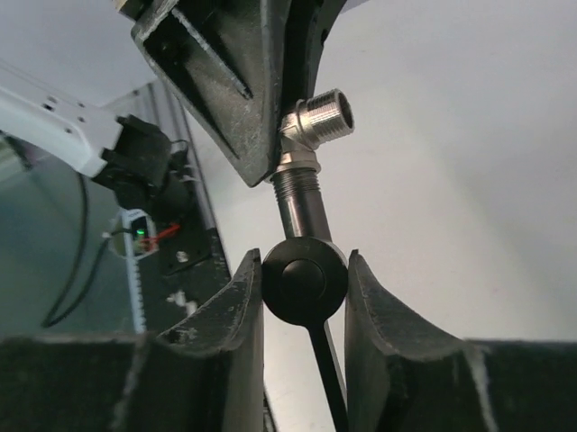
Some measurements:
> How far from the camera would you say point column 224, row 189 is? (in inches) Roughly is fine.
22 inches
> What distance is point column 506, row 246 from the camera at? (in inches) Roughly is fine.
16 inches
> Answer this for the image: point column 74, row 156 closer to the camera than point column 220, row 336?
no
